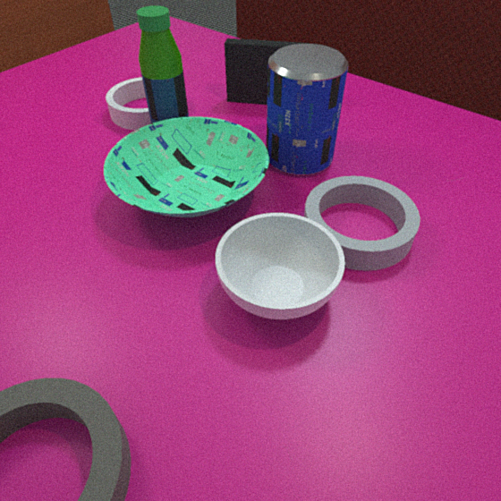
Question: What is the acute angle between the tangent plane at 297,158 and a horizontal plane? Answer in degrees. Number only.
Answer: 90

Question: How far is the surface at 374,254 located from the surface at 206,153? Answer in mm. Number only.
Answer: 210

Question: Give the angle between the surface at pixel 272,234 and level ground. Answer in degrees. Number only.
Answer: 62

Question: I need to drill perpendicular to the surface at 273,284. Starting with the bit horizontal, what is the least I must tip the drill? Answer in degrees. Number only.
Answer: 90

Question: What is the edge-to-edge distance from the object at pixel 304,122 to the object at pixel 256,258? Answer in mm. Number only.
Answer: 101

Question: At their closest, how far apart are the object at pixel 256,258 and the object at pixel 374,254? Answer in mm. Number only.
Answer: 8

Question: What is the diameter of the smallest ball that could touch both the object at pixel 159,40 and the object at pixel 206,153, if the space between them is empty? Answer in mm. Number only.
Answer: 8

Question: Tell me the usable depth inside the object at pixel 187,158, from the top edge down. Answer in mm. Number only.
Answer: 35

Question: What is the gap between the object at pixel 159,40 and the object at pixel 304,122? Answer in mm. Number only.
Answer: 91

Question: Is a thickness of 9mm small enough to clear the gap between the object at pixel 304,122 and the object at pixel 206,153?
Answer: yep

